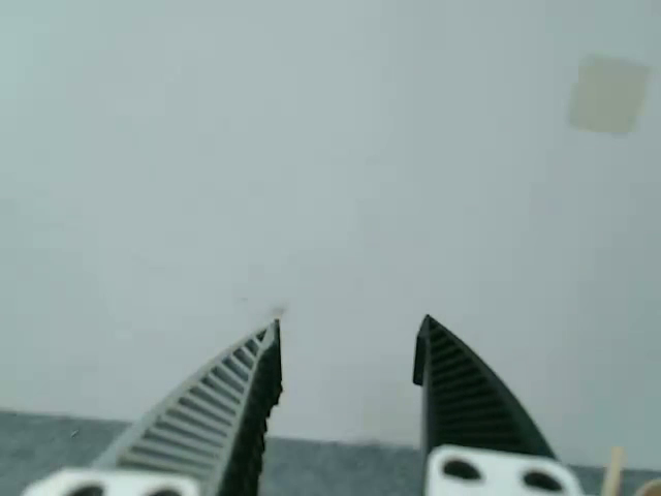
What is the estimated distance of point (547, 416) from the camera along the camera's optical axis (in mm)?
498

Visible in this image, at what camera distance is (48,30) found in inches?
16.39

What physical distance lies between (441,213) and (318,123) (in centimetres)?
14.2

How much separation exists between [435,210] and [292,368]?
0.739 ft

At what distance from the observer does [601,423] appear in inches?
19.54

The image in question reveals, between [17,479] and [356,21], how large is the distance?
0.527 metres

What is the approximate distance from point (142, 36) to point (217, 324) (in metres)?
0.284

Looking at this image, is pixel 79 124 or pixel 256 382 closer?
pixel 256 382

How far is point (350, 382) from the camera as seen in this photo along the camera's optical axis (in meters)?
0.503

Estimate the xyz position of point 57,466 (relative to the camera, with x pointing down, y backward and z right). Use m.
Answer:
(0.216, -0.467, -0.272)

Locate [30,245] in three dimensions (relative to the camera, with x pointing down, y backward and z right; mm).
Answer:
(-6, -484, -309)

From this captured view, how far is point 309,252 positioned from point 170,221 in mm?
141

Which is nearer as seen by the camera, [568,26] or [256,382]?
[256,382]

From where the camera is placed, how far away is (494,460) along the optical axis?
75mm

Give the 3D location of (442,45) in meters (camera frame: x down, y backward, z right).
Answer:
(-0.174, -0.397, 0.096)

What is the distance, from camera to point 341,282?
47.0 centimetres

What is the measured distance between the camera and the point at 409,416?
50.8 centimetres

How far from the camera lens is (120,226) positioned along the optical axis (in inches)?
18.53

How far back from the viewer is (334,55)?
40.5 cm

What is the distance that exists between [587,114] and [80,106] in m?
0.457

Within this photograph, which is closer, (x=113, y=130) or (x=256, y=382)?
(x=256, y=382)
